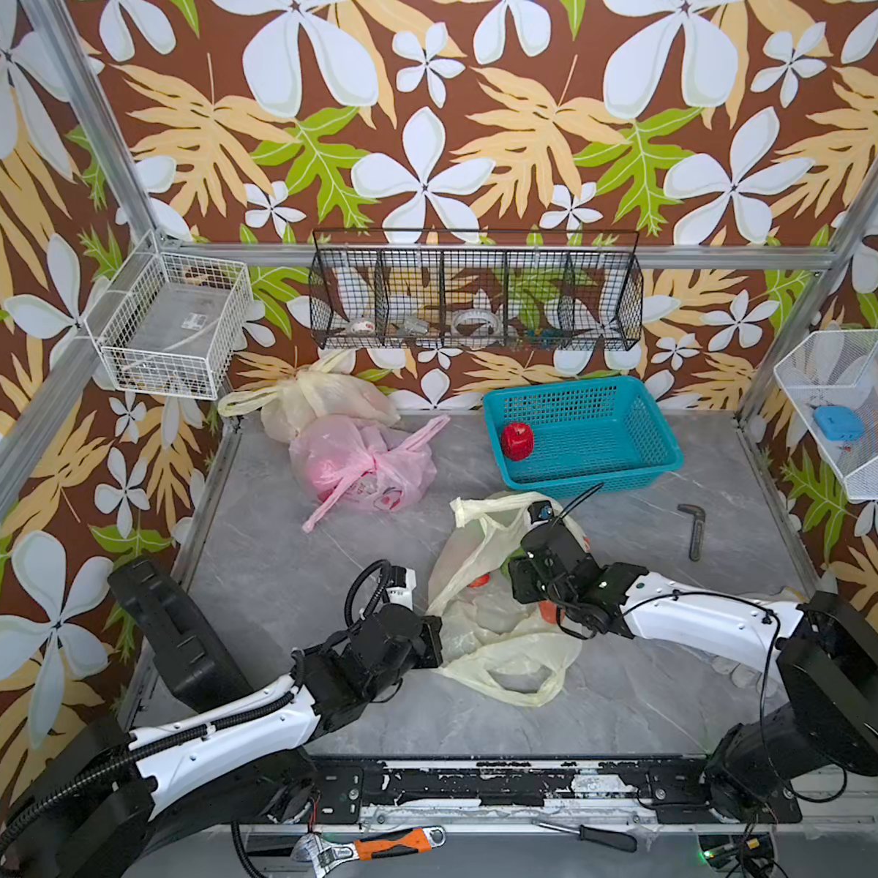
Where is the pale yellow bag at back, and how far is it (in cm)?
(324, 388), 107.0 cm
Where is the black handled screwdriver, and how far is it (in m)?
(620, 839), 0.714 m
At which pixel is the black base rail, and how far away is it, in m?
(339, 789), 0.757 m
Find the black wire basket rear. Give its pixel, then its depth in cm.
(383, 287), 97.9 cm
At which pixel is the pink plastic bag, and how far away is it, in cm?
(374, 470), 101.1 cm
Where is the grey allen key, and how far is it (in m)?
(699, 513), 1.053 m
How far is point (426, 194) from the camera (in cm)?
87.9
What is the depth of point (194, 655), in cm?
68.9
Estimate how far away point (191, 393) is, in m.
0.822
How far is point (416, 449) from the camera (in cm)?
106.7
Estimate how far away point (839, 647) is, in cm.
49.6
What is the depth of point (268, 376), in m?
1.182
